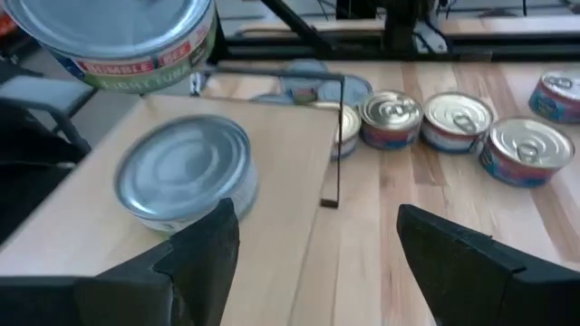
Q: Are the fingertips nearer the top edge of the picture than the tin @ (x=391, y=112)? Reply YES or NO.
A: NO
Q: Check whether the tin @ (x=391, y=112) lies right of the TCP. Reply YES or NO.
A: YES
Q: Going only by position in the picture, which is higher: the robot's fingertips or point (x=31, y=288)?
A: the robot's fingertips
